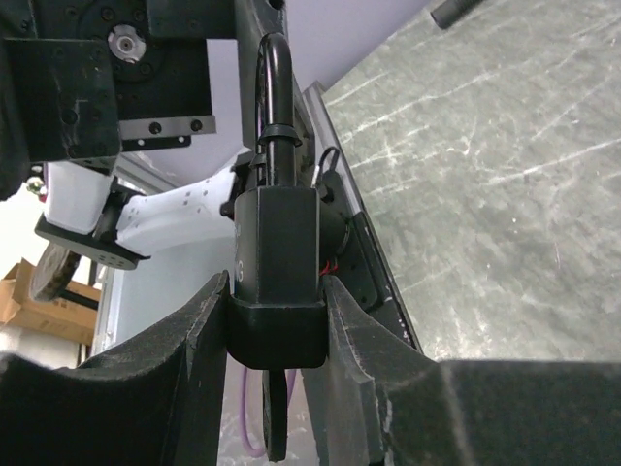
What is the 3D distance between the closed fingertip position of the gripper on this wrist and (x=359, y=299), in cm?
28.0

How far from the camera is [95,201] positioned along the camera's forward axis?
0.43m

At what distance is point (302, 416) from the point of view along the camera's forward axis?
15.92 inches

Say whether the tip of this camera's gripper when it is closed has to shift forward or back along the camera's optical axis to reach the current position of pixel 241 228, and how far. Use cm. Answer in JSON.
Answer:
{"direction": "back", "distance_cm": 2.6}

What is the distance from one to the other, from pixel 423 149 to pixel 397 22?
0.25m

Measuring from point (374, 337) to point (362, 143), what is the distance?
462 millimetres

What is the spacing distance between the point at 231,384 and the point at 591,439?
0.49 metres

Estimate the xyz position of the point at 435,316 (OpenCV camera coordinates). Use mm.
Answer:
(107, 71, 367)

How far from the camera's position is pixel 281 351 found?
0.362 feet

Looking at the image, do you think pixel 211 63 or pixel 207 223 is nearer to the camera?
pixel 207 223

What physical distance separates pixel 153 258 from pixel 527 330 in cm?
63.1

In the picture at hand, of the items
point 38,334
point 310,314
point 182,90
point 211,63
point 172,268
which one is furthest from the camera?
point 38,334

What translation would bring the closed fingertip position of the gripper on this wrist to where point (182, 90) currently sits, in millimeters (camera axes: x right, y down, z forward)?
(-51, -88, 55)

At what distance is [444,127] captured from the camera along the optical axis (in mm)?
452

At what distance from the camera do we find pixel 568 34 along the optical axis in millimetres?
404

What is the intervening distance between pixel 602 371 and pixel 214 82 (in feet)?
2.15

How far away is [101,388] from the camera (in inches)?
1.88

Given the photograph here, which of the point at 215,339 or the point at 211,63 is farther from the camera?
the point at 211,63

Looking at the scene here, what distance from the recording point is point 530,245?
0.34 m

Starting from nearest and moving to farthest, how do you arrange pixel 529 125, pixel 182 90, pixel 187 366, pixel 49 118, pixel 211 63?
1. pixel 187 366
2. pixel 49 118
3. pixel 182 90
4. pixel 529 125
5. pixel 211 63

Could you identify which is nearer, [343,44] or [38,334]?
[343,44]

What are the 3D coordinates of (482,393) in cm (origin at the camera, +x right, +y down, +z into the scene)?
(1.3, 1.2, 3.3)

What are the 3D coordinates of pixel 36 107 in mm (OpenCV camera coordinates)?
(-111, -51, 165)

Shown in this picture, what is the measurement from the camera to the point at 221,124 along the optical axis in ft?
2.22

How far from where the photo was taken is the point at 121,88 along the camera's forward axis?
0.625 feet

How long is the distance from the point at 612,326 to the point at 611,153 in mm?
136

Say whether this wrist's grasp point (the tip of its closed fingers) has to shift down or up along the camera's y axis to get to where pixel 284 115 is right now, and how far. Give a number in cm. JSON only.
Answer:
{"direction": "up", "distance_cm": 5.1}
